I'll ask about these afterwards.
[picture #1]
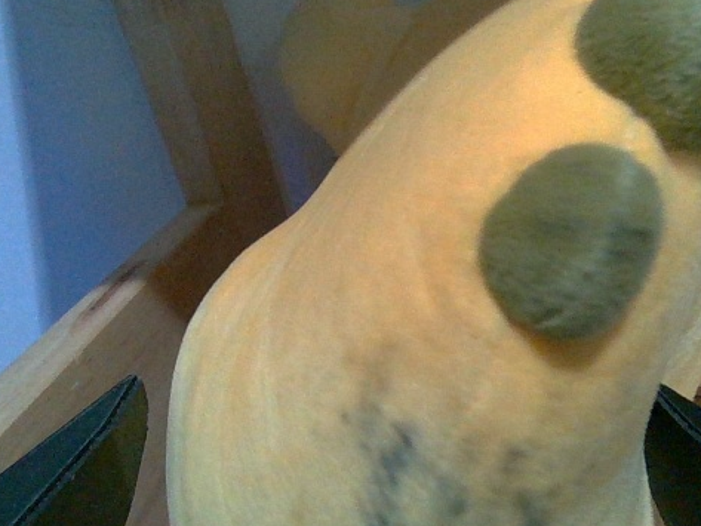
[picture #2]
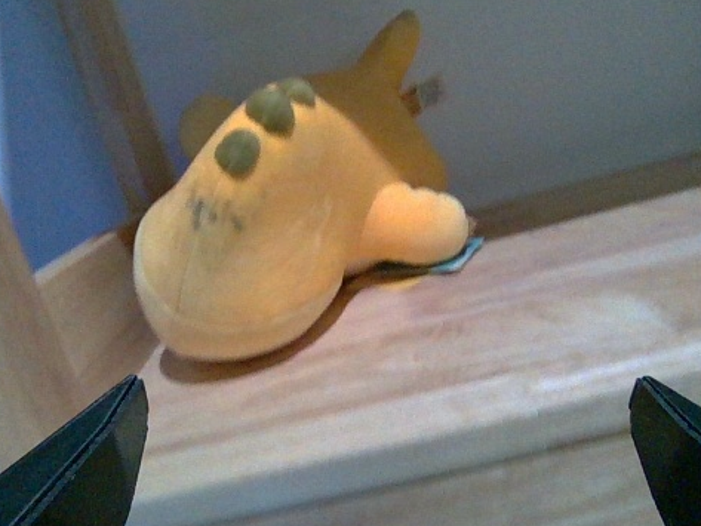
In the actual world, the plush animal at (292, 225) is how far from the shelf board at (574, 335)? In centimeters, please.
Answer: My estimate is 13 cm.
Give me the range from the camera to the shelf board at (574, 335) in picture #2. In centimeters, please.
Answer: The depth is 24 cm.
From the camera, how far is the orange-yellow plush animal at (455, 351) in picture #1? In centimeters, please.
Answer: Roughly 6 cm.
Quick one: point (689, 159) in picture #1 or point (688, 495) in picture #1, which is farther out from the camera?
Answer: Point (688, 495) in picture #1, by depth.
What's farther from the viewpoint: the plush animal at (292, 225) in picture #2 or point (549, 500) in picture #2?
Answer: The plush animal at (292, 225) in picture #2 is farther.
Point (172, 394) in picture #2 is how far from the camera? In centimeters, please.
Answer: 27 cm from the camera.
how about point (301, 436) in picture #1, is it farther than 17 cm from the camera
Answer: No.
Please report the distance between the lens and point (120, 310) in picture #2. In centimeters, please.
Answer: The depth is 31 cm.
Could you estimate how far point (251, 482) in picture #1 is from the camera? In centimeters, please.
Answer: 8 cm from the camera.
